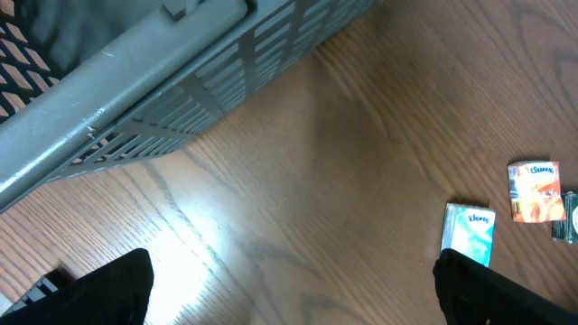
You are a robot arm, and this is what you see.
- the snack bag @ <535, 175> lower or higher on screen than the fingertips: Higher.
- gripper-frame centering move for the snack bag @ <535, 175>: 0.30 metres to the right, 0.10 metres down.
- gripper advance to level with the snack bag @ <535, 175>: 0.24 metres.
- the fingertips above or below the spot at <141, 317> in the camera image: Above.
